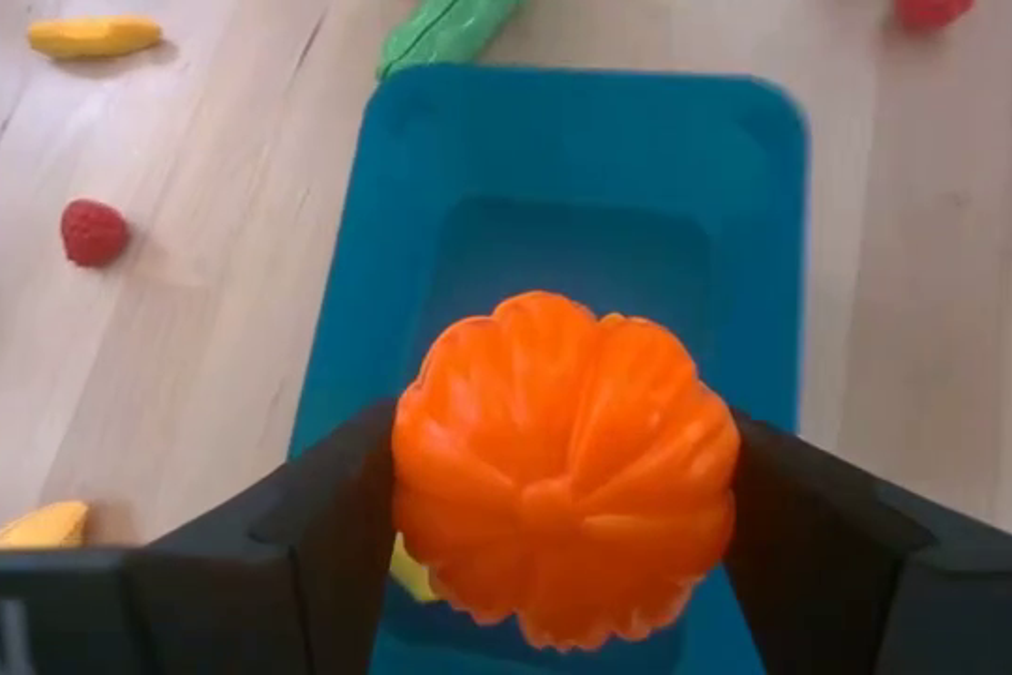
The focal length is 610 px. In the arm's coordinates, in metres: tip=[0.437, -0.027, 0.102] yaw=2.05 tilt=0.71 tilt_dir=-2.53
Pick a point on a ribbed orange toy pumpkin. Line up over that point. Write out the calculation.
Ribbed orange toy pumpkin: pixel (566, 437)
Where the gripper would land: (537, 440)
Error right in the picture ≈ 0.004 m
Error up in the picture ≈ -0.005 m
Picture right, in the arm's axes = (cos(yaw), sin(yaw)) = (cos(2.05), sin(2.05)) = (-0.461, 0.887)
Picture up, in the arm's axes = (-sin(yaw), cos(yaw)) = (-0.887, -0.461)
Move = error right · picture right + error up · picture up = 0.004 · (-0.461, 0.887) + (-0.005) · (-0.887, -0.461) = (0.003, 0.006) m
Target = tip + move = (0.437, -0.027) + (0.003, 0.006) = (0.440, -0.021) m
Distance to move = √(0.003² + 0.006²) = 0.007 m
Lined up before moving (within 0.02 m)? 0.007 < 0.02, so yes
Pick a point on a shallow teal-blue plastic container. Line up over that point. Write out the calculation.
Shallow teal-blue plastic container: pixel (600, 186)
Where the gripper would land: (537, 440)
Error right in the picture ≈ 0.025 m
Error up in the picture ≈ 0.110 m
Picture right, in the arm's axes = (cos(yaw), sin(yaw)) = (cos(2.05), sin(2.05)) = (-0.461, 0.887)
Picture up, in the arm's axes = (-sin(yaw), cos(yaw)) = (-0.887, -0.461)
Move = error right · picture right + error up · picture up = 0.025 · (-0.461, 0.887) + 0.110 · (-0.887, -0.461) = (-0.109, -0.029) m
Target = tip + move = (0.437, -0.027) + (-0.109, -0.029) = (0.328, -0.056) m
Distance to move = √((-0.109)² + (-0.029)²) = 0.113 m
Lined up before moving (within 0.02 m)? 0.113 ≥ 0.02, so no
